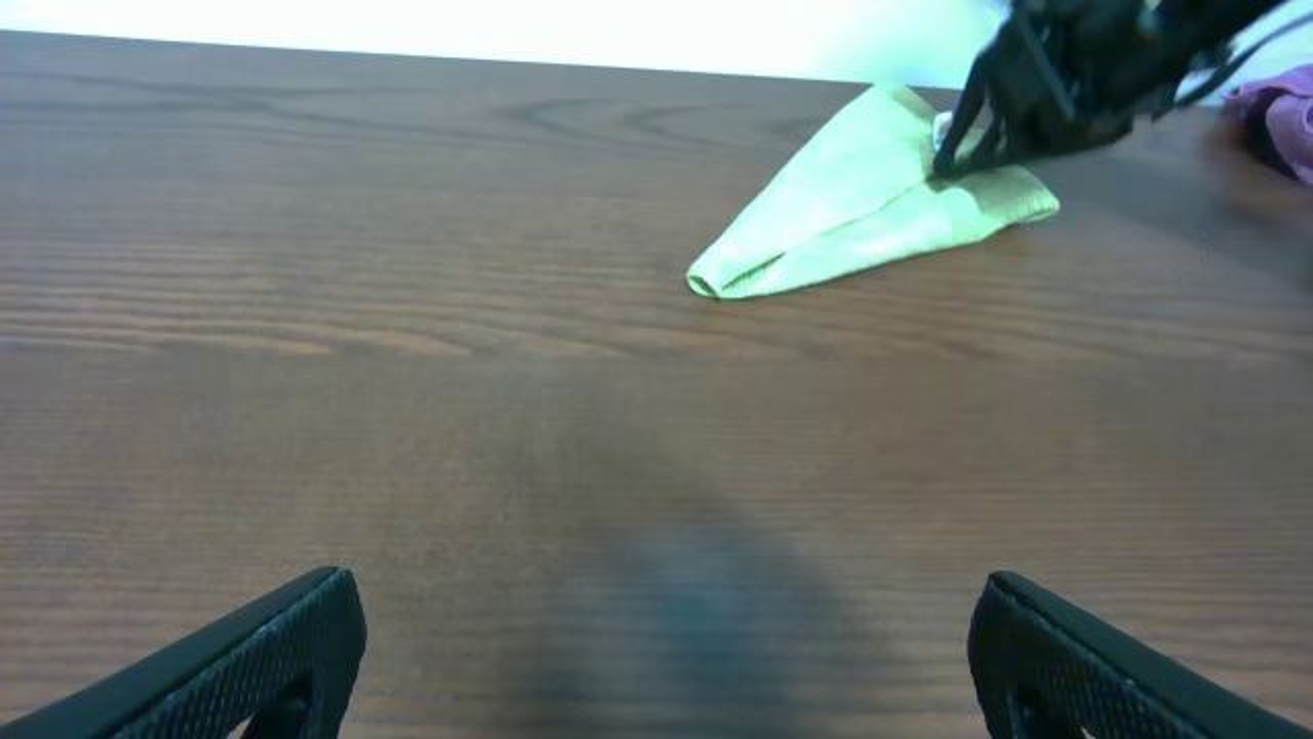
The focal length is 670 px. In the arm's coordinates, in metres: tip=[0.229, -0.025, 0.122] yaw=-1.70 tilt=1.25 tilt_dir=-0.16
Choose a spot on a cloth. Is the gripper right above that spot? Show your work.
Cloth: at (854, 208)
Where the gripper would land: below the image
Error right in the image ~ 0.128 m
Error up in the image ~ 0.313 m
Image right, in the arm's axes = (cos(yaw), sin(yaw)) = (cos(-1.70), sin(-1.70)) = (-0.129, -0.992)
Image up, in the arm's axes = (-sin(yaw), cos(yaw)) = (0.992, -0.129)
Move = error right * image right + error up * image up = 0.128 * (-0.129, -0.992) + 0.313 * (0.992, -0.129) = (0.294, -0.167) m
Target = tip + move = (0.229, -0.025) + (0.294, -0.167) = (0.523, -0.192) m
Length of the move = sqrt(0.294**2 + (-0.167)**2) = 0.338 m
Lined up (within 0.02 m)? 0.338 >= 0.02, so no
